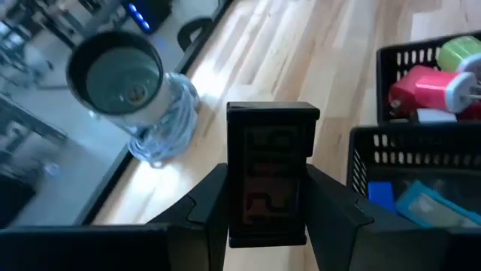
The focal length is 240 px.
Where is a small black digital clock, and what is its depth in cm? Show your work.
Position in the image: (271, 127)
Edge pixels: (228, 174), (305, 174)
Span in the image = 305 - 228 = 77 px
Real span ≈ 3.1 cm
Depth = focal length * real span / span in the image = 240 * 3.1 / 77 = 9.7 cm
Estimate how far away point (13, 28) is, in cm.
302.7
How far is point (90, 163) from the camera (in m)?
2.096
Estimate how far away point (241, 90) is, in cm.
43.7
